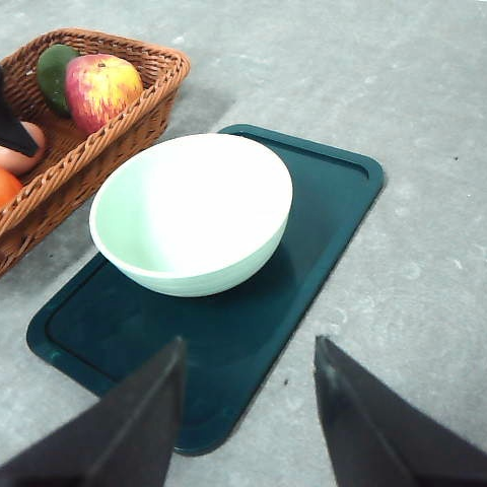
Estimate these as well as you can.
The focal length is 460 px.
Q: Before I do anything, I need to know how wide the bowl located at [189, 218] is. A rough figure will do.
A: 13 centimeters
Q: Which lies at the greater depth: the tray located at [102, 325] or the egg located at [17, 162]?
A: The egg
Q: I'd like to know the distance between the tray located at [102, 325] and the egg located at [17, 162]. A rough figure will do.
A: 18 centimeters
